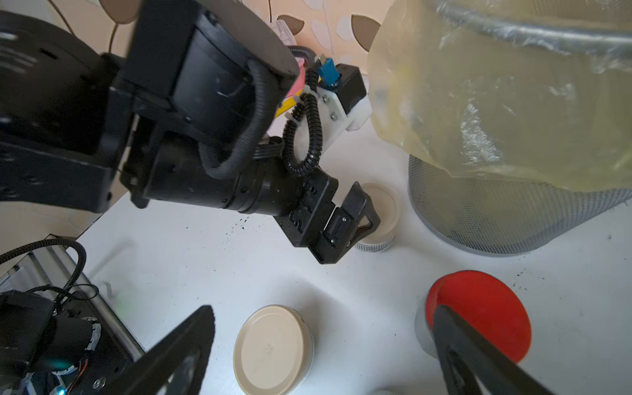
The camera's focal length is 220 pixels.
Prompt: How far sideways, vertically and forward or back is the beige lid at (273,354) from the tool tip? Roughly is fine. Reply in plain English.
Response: Should be 5 centimetres to the left, 17 centimetres down and 8 centimetres forward.

